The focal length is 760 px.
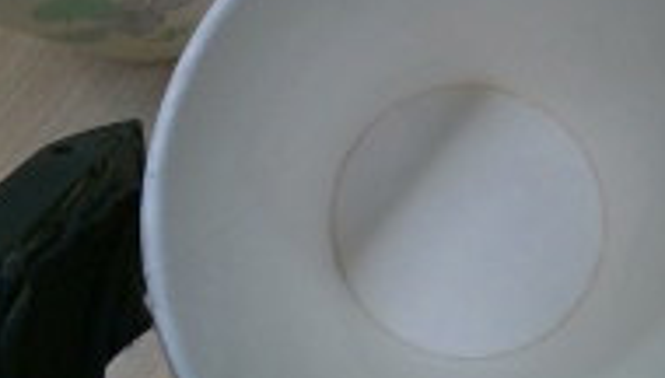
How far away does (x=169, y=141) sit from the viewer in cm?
7.3

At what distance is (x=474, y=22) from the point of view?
109 millimetres

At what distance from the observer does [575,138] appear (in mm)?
143

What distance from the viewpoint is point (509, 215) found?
149 millimetres

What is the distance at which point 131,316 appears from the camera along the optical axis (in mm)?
88

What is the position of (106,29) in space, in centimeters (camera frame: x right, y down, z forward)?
(-3.5, -2.5, 12.0)

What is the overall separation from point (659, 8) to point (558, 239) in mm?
69

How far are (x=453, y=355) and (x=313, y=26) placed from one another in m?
0.08

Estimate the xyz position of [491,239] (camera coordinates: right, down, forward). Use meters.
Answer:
(0.032, 0.010, 0.149)

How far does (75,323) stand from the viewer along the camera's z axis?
0.257 ft

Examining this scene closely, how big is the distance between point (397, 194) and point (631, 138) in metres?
0.05

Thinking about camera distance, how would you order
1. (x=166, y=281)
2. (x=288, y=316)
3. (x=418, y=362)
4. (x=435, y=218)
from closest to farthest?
(x=166, y=281), (x=288, y=316), (x=418, y=362), (x=435, y=218)

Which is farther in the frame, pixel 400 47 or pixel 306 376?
pixel 400 47

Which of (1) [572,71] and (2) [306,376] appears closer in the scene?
(2) [306,376]

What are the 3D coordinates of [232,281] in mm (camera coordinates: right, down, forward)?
(-11, 10, 87)

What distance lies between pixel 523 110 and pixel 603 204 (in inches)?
0.96

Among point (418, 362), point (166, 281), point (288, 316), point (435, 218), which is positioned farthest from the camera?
point (435, 218)

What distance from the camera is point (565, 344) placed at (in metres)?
0.12

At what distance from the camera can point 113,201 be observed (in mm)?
84

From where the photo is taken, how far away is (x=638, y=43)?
3.67 inches

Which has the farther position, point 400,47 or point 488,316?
point 488,316

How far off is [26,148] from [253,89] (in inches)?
3.70
